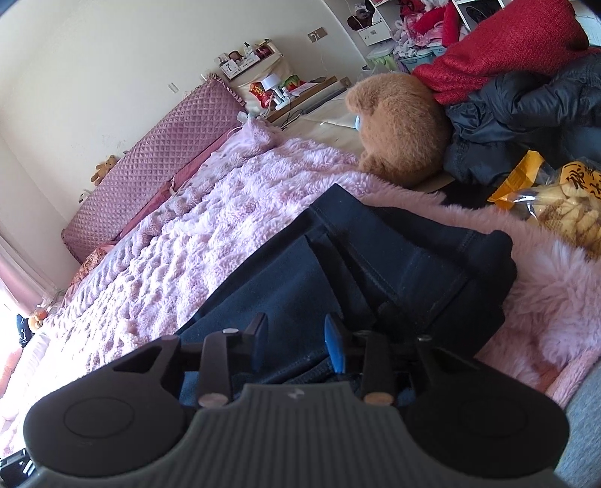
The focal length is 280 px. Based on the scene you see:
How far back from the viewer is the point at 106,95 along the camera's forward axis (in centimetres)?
167.4

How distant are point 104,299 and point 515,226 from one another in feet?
3.573

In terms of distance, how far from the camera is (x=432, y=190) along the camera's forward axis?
0.312m

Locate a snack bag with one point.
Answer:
(564,203)

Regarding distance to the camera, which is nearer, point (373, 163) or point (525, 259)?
point (525, 259)

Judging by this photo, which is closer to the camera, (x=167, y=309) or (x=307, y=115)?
(x=167, y=309)

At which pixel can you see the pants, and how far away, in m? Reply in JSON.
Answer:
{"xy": [376, 263], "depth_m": 0.161}

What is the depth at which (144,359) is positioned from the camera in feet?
0.241

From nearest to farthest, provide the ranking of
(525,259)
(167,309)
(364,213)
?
(525,259), (364,213), (167,309)

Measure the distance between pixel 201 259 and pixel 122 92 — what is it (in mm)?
2256

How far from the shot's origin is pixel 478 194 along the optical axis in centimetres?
22.6

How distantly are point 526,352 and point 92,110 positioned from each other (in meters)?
2.759

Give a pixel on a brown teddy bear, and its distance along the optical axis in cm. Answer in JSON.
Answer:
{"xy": [398, 128], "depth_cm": 28.2}

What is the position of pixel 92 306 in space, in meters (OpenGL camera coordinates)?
(-0.842, -0.222, -0.922)

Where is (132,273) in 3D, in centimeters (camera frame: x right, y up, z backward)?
(-47.6, -6.1, -71.0)

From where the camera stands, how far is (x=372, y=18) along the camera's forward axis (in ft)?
5.087

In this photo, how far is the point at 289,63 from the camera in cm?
190.8

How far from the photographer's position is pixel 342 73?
6.656 feet

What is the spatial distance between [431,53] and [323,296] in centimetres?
192.1

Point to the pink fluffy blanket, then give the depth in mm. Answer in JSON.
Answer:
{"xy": [195, 240], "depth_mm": 498}

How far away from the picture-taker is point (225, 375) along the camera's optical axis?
0.216ft
